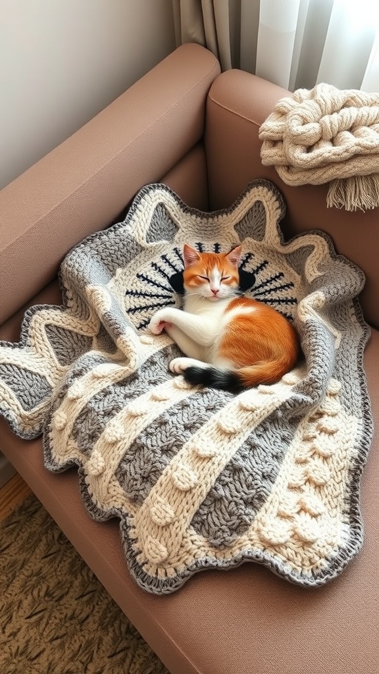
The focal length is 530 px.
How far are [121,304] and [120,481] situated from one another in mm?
391

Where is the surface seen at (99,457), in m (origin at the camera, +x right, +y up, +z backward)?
(-0.15, -0.20, -0.89)

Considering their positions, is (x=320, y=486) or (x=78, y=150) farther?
(x=78, y=150)

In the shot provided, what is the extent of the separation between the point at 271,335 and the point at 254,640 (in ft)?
1.68

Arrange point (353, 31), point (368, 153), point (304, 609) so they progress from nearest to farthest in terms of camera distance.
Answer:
point (304, 609), point (368, 153), point (353, 31)

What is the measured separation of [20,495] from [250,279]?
0.82 m

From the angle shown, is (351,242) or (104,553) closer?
(104,553)

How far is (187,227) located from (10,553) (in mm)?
905

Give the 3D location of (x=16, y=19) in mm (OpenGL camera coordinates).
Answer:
(-357, 655, -1087)

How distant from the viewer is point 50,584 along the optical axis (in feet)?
4.08

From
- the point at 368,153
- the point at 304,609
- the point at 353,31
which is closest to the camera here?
the point at 304,609

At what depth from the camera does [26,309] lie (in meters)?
1.09

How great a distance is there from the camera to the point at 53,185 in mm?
1047

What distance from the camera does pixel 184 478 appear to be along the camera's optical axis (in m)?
0.83

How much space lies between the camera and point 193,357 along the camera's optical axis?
3.54 ft

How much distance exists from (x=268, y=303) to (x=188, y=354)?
8.4 inches

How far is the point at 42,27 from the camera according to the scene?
1.14 meters

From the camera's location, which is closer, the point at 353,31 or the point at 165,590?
the point at 165,590

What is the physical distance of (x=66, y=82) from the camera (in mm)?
1251

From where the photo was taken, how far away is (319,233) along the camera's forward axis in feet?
3.68

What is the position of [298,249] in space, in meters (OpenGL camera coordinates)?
(0.24, 0.19, -1.15)

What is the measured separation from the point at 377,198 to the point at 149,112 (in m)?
0.52

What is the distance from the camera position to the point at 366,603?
78 centimetres
